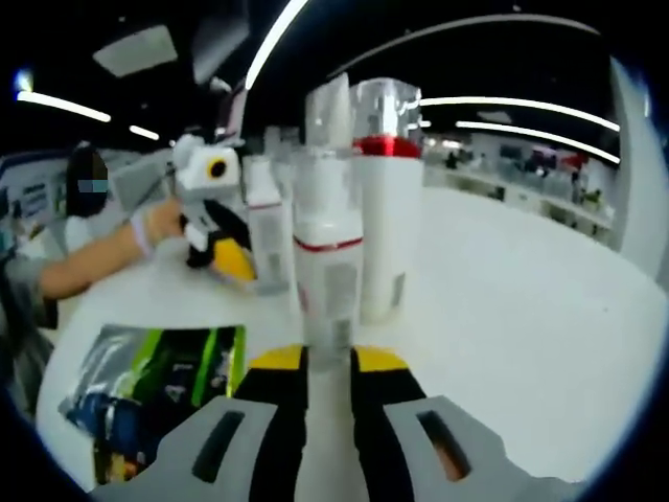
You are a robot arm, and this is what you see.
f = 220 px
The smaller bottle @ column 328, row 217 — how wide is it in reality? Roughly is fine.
1 inch

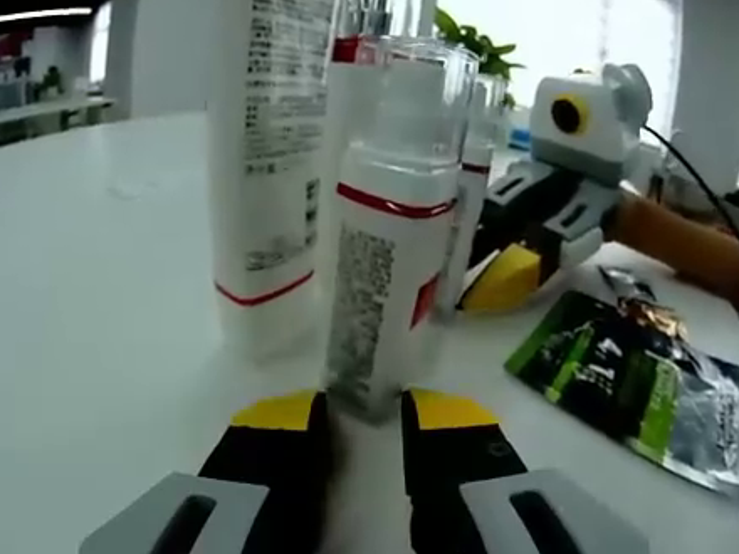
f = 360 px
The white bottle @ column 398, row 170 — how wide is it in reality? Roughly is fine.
1 inch

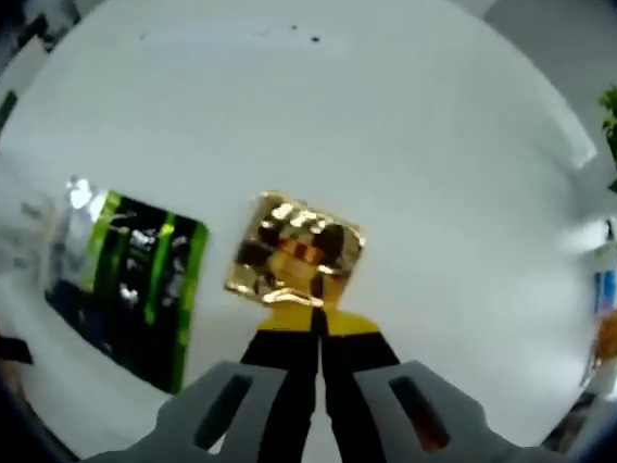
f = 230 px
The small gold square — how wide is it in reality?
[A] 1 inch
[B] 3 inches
B

